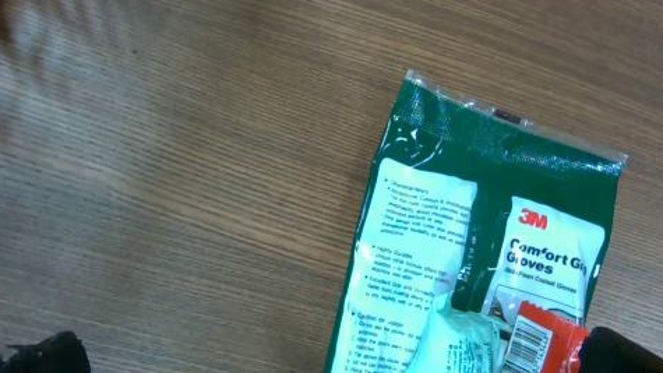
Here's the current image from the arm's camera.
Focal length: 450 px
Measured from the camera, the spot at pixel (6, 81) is 22.1 cm away.
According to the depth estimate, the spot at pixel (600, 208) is 24.2 cm from the camera.
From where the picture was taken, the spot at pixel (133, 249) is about 21.9 cm away.
